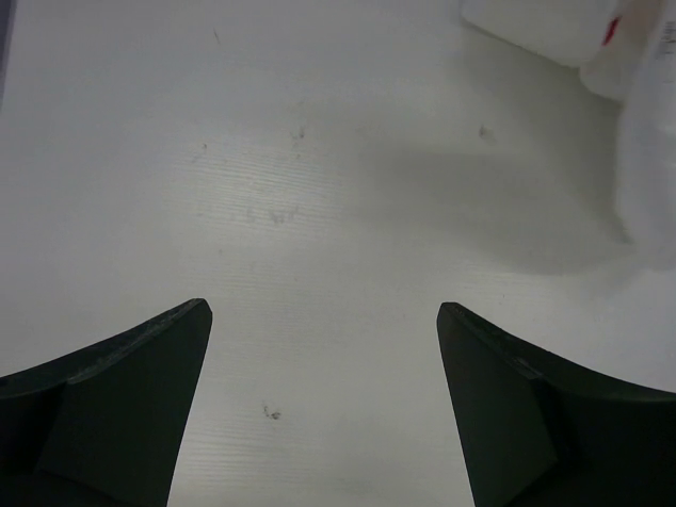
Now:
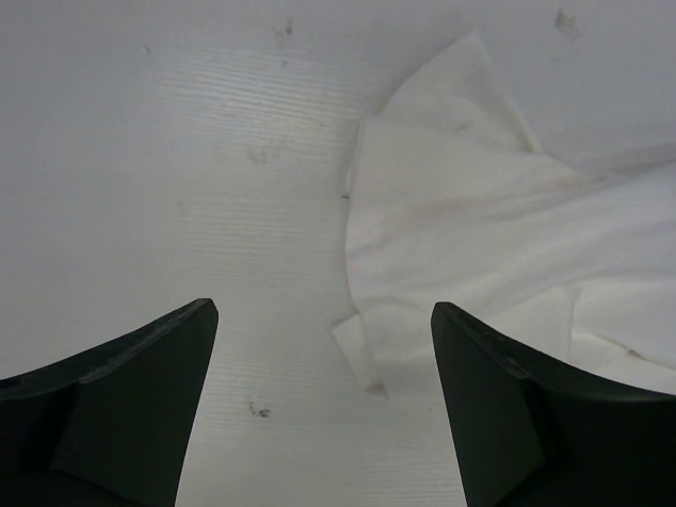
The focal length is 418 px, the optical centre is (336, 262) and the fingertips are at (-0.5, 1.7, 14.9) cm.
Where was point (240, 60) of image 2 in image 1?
[267, 153]
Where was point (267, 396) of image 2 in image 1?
[278, 402]
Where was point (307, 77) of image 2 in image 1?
[314, 165]
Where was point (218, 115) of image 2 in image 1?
[250, 189]
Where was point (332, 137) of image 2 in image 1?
[331, 206]
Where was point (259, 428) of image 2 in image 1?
[271, 429]
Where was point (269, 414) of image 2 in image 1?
[280, 417]
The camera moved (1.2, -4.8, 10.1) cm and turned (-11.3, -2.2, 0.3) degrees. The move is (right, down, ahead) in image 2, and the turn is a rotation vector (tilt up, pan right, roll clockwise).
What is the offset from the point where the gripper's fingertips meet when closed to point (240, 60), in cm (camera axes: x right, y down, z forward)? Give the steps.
Same point in image 1: (267, 153)
Lens distortion: small
Without the rotation = (267, 153) rotated by (11.3, 2.2, -0.3) degrees = (278, 60)
Disparity in x = 278 - 240 = 38 px
Pixels from centre = 278 - 336 = -58 px
Depth = (focal length * move right - pixels from centre * move ahead) / disparity = (418 * 1.2 - (-58) * 10.1) / 38 = (501.6 - (-585.8)) / 38 = 1087.4 / 38 = 28.6 cm
Right of the camera: about -6.7 cm
Down from the camera: about -14.0 cm
Offset = (right, down, depth) - fingertips = (-6.7, -14.0, 28.6) - (-0.5, 1.7, 14.9) = (-6.2, -15.7, 13.7) cm
Would closing now pinch that exact spot? no
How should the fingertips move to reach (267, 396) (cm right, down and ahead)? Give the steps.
Same point in image 1: (278, 402)
Lens distortion: small
Without the rotation = (278, 402) rotated by (11.3, 2.2, -0.3) degrees = (297, 315)
Disparity in y = 315 - 396 = -81 px
Pixels from centre = 315 - 262 = 53 px
Depth = (focal length * move down - pixels from centre * move ahead) / disparity = (418 * (-4.8) - 53 * 10.1) / (-81) = (-2006.4 - 535.3) / (-81) = -2541.7 / (-81) = 31.4 cm
Right of the camera = (x - centre x) * depth / focal length = (267 - 336) * 31.4 / 418 = -5.2 cm
Down from the camera = (y - centre y) * depth / focal length = (396 - 262) * 31.4 / 418 = 10.1 cm
Offset = (right, down, depth) - fingertips = (-5.2, 10.1, 31.4) - (-0.5, 1.7, 14.9) = (-4.7, 8.4, 16.5) cm
Would closing now pinch that exact spot? no
